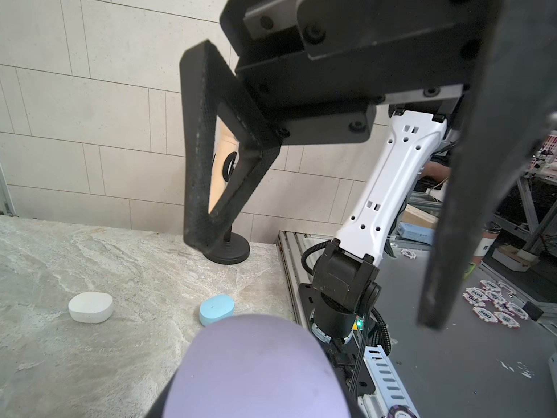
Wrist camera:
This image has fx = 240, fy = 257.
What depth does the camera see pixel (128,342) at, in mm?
Roughly 324 mm from the viewpoint.
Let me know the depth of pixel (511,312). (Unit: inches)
22.4 in, roughly.
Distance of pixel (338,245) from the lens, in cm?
It's roughly 35.7 cm from the lens.
